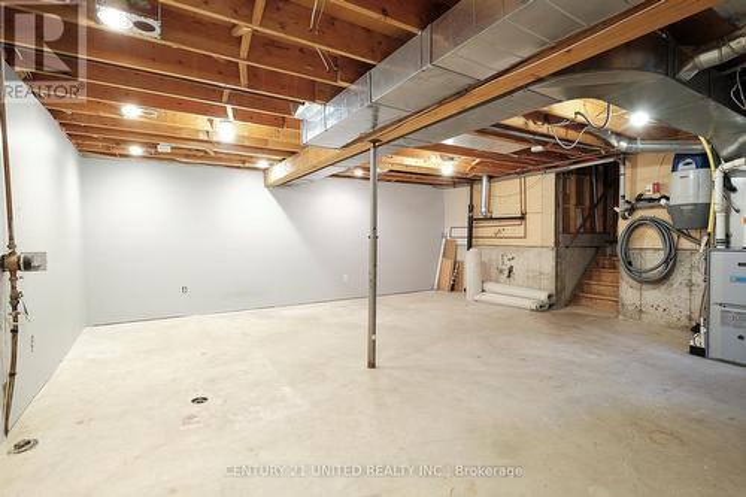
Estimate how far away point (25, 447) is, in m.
2.100
